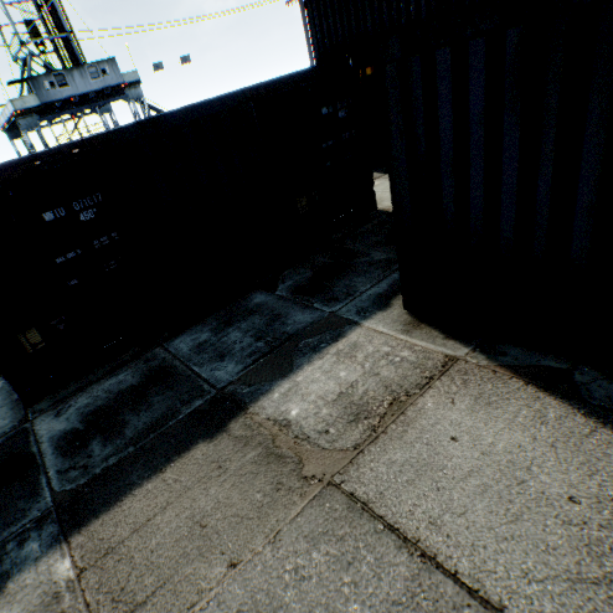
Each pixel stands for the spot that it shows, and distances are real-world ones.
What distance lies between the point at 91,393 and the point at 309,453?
3525 millimetres

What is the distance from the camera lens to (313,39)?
14.1 m

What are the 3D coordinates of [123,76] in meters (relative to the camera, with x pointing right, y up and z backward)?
(-15.75, 19.47, -34.03)

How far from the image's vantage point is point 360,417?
12.9 feet

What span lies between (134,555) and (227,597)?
97 cm

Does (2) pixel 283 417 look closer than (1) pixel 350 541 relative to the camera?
No

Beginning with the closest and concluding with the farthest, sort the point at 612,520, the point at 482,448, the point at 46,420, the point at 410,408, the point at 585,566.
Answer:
the point at 585,566
the point at 612,520
the point at 482,448
the point at 410,408
the point at 46,420

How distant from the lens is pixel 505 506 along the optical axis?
2.92 m

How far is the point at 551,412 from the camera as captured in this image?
357 cm

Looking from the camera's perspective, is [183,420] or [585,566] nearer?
[585,566]

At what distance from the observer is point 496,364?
4.22 metres

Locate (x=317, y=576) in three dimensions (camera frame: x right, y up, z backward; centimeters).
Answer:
(7, -193, -271)

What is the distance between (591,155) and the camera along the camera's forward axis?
3317mm

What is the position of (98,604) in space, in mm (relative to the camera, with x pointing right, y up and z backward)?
(-1605, -2311, -2778)

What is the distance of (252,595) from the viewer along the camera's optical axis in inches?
105

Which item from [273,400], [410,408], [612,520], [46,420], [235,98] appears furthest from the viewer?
[235,98]

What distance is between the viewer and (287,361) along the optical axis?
5021 mm

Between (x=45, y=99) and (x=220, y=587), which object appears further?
(x=45, y=99)

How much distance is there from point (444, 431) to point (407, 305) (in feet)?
6.94

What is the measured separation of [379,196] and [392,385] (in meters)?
6.95

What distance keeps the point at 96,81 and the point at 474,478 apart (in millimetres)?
38947

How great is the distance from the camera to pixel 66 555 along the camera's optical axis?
3.20 m

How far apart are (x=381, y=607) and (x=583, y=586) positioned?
47.2 inches
